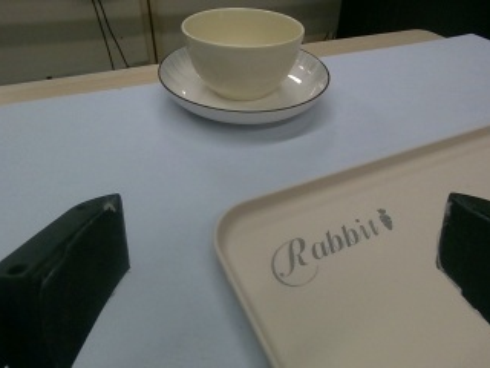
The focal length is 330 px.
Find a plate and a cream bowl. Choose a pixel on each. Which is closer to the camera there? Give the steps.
Plate: pixel (290, 97), depth ≈ 35.8 cm
Cream bowl: pixel (230, 60), depth ≈ 29.3 cm
Compare the depths: 29.3 < 35.8
Closer: cream bowl
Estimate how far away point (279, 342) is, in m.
0.17
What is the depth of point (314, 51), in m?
0.54
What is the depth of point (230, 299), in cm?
19.1
